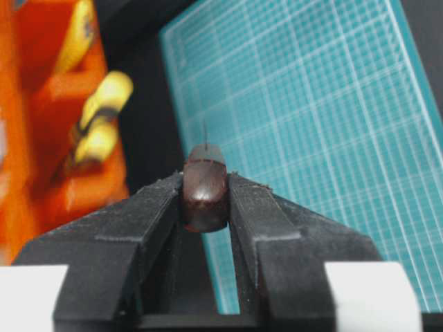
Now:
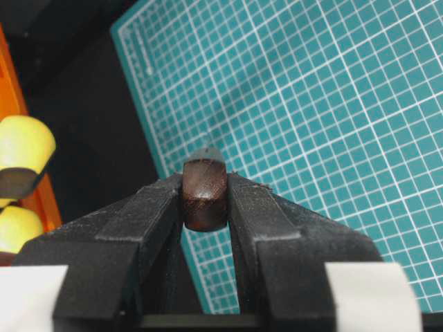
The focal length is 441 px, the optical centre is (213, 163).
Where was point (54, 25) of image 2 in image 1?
[118, 25]
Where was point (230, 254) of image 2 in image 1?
hidden
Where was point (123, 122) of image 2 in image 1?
[162, 96]
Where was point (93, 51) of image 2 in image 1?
[146, 45]
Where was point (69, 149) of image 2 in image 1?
[121, 114]
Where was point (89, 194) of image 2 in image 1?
[133, 146]
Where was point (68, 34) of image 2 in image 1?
[128, 32]
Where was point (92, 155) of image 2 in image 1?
[138, 119]
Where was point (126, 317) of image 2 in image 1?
on the gripper
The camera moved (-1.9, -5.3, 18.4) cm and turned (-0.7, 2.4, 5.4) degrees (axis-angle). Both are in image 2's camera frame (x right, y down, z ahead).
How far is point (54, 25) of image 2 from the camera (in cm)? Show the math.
Same point in image 1: (118, 25)
Lens distortion: small
With the camera's turn undone = (118, 25) rotated by (0.7, -2.4, -5.4) degrees = (85, 28)
Disparity in x = 85 - 54 = 31 px
Pixels from centre = 85 - 213 = -128 px
Depth = (focal length * move right - pixels from centre * move ahead) / disparity = (441 * (-1.9) - (-128) * 18.4) / 31 = (-837.9 - (-2355.2)) / 31 = 1517.3 / 31 = 48.9 cm
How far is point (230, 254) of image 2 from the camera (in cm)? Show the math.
Same point in image 1: hidden, so can't triangulate
Depth: about 35.2 cm
